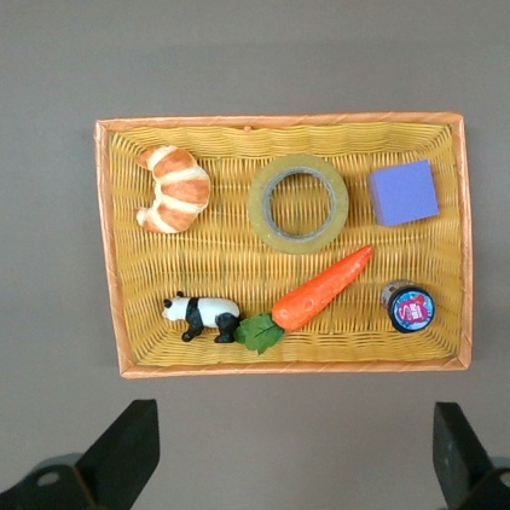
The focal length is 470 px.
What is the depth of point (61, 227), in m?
0.565
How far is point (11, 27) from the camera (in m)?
0.544
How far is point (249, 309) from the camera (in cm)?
57.4
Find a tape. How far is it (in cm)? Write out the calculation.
Position in the image: (288, 166)
Edge pixels: (248, 204), (348, 204)
Size in the image = 348 − 248 = 100 px
Real size ≈ 11.1 cm
Distance from the camera = focal length × real size / size in the image = 470 × 11.1 / 100 = 52.2 cm
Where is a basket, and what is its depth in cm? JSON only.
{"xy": [218, 259], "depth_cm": 56.9}
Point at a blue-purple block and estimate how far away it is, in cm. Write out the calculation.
Position in the image: (403, 193)
Edge pixels: (373, 201), (432, 186)
Size in the image = √((432 − 373)² + (201 − 186)²) = 61 px
Real size ≈ 6.6 cm
Distance from the camera = focal length × real size / size in the image = 470 × 6.6 / 61 = 50.9 cm
